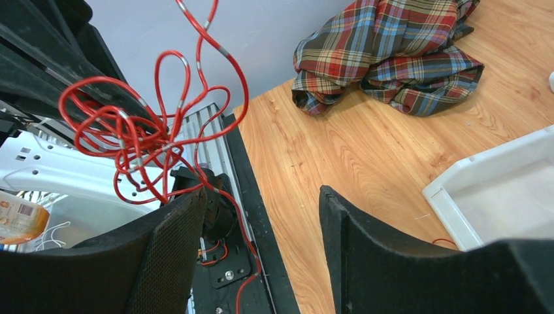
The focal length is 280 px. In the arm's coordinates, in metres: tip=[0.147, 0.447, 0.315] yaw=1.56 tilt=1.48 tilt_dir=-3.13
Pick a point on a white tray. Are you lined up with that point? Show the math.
White tray: pixel (489, 196)
Going straight down, the gripper lands at: (338, 288)
Offset right in the image ~ 0.220 m
Offset up in the image ~ 0.101 m
Image right, in the arm's axes = (cos(yaw), sin(yaw)) = (cos(1.56), sin(1.56)) = (0.011, 1.000)
Image up, in the arm's axes = (-sin(yaw), cos(yaw)) = (-1.000, 0.011)
Move = offset right * image right + offset up * image up = 0.220 * (0.011, 1.000) + 0.101 * (-1.000, 0.011) = (-0.099, 0.221) m
Target = tip + move = (0.147, 0.447) + (-0.099, 0.221) = (0.048, 0.668) m
Length of the move = sqrt((-0.099)**2 + 0.221**2) = 0.242 m
Lined up (within 0.02 m)? 0.242 >= 0.02, so no
